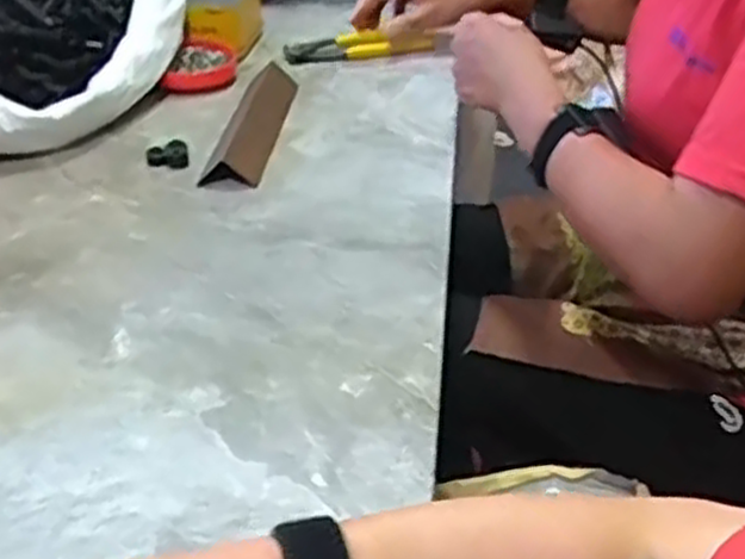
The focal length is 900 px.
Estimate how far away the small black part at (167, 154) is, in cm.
78.2
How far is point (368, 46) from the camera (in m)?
0.976
